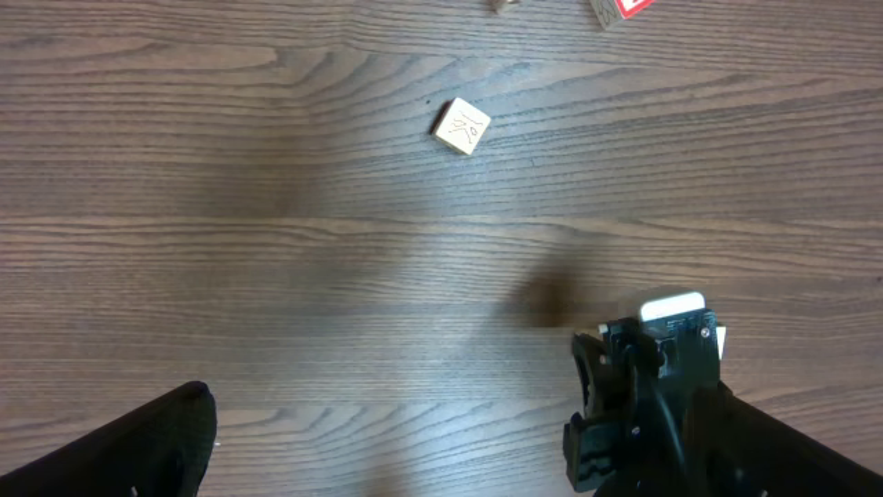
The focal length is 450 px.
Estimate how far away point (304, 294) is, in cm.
35.6
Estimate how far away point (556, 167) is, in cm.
36.0
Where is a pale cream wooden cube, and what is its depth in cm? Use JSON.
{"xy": [464, 122], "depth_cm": 31.5}
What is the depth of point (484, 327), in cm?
38.1
